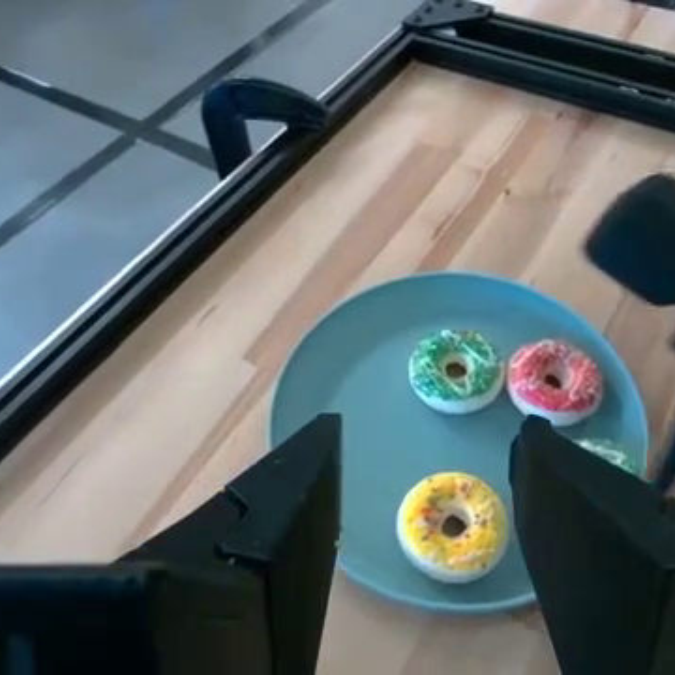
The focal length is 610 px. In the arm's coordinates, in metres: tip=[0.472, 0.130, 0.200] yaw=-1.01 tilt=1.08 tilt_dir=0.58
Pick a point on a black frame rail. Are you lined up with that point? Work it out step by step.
Black frame rail: pixel (338, 113)
Spot straight below the gripper: below the picture
Gap right in the picture ≈ -0.051 m
Gap up in the picture ≈ 0.403 m
Picture right, in the arm's axes = (cos(yaw), sin(yaw)) = (cos(-1.01), sin(-1.01)) = (0.532, -0.847)
Picture up, in the arm's axes = (-sin(yaw), cos(yaw)) = (0.847, 0.532)
Move = gap right * picture right + gap up * picture up = -0.051 * (0.532, -0.847) + 0.403 * (0.847, 0.532) = (0.314, 0.258) m
Target = tip + move = (0.472, 0.130) + (0.314, 0.258) = (0.786, 0.388) m
Distance to move = sqrt(0.314^2 + 0.258^2) = 0.406 m
Lined up (within 0.02 m)? 0.406 >= 0.02, so no
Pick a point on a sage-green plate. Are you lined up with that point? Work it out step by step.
Sage-green plate: pixel (338, 375)
Spot straight below the gripper: below the picture
Gap right in the picture ≈ -0.041 m
Gap up in the picture ≈ 0.153 m
Picture right, in the arm's axes = (cos(yaw), sin(yaw)) = (cos(-1.01), sin(-1.01)) = (0.532, -0.847)
Picture up, in the arm's axes = (-sin(yaw), cos(yaw)) = (0.847, 0.532)
Move = gap right * picture right + gap up * picture up = -0.041 * (0.532, -0.847) + 0.153 * (0.847, 0.532) = (0.108, 0.116) m
Target = tip + move = (0.472, 0.130) + (0.108, 0.116) = (0.580, 0.246) m
Distance to move = sqrt(0.108^2 + 0.116^2) = 0.158 m
Lined up (within 0.02 m)? 0.158 >= 0.02, so no
